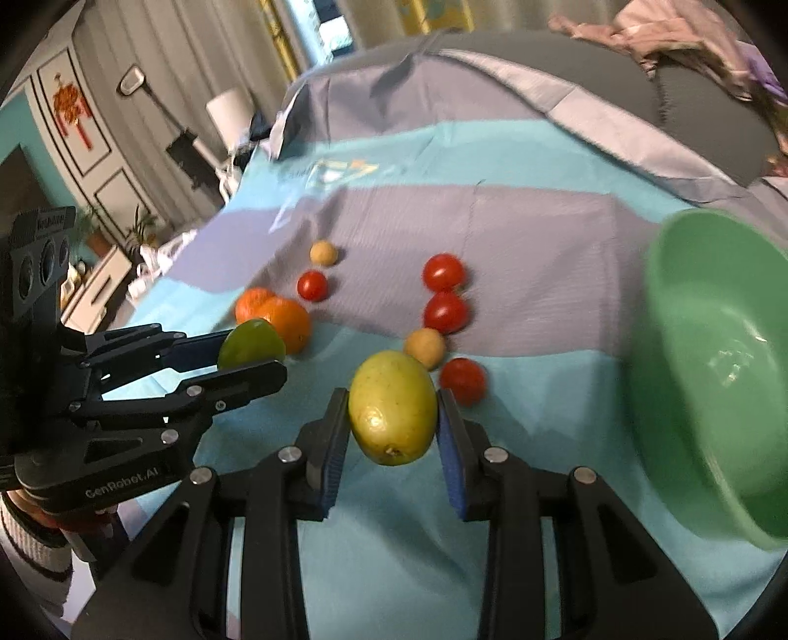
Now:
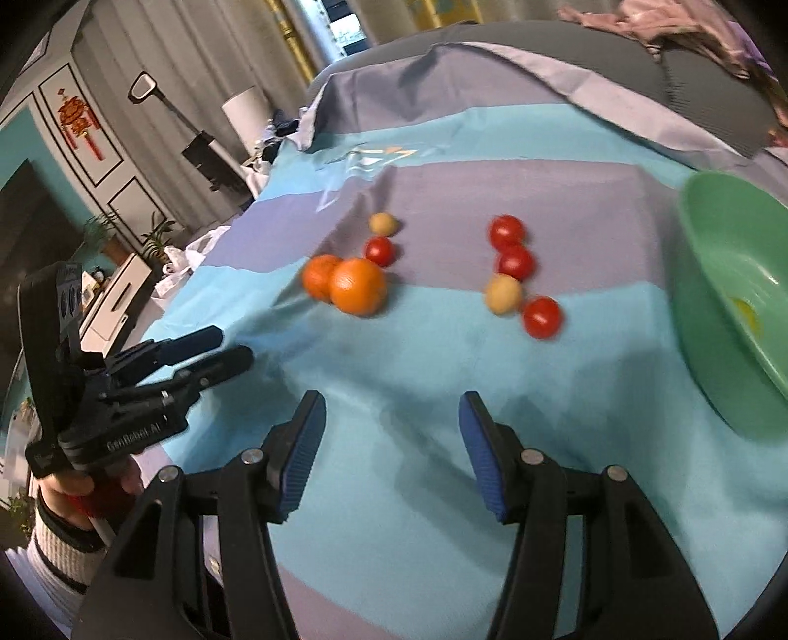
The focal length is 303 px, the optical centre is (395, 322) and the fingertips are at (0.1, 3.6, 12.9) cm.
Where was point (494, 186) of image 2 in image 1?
[445, 216]
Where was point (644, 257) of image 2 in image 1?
[596, 315]
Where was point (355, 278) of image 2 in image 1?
[274, 320]
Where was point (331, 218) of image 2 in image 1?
[275, 243]
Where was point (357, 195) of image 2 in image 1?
[302, 220]
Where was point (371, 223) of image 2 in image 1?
[311, 252]
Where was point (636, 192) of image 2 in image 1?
[604, 229]
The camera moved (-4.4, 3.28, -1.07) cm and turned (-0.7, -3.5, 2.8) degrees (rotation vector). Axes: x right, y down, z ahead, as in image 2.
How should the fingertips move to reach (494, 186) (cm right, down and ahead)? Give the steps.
In image 1: (445, 216)
Lens distortion: too large to triangulate
Depth by eye ≈ 26.8 cm
Right of the camera ≈ 9.8 cm
Down from the camera ≈ -13.5 cm
Offset = (right, down, depth) - fingertips = (9.8, -13.5, 26.8) - (0.1, 3.6, 12.9) = (9.7, -17.1, 13.9) cm
Between the fingers? no
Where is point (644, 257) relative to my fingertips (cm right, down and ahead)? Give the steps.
In image 1: (596, 315)
Lens distortion: too large to triangulate
Depth by eye ≈ 14.8 cm
Right of the camera ≈ 16.6 cm
Down from the camera ≈ -4.3 cm
Offset = (right, down, depth) - fingertips = (16.6, -4.3, 14.8) - (0.1, 3.6, 12.9) = (16.5, -7.9, 1.9) cm
Between the fingers? no
